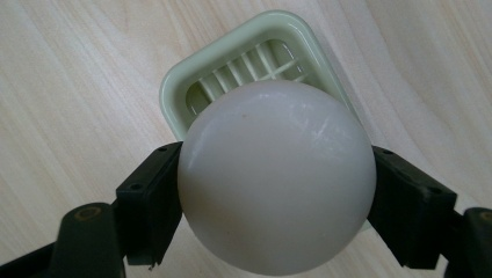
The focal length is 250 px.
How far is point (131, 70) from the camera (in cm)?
15.7
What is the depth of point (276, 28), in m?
0.120
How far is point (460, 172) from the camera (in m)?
0.154
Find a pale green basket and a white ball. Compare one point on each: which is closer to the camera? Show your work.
Pale green basket: at (174, 96), depth ≈ 12.7 cm
White ball: at (274, 176), depth ≈ 7.5 cm
Comparison: 7.5 < 12.7
Closer to the camera: white ball
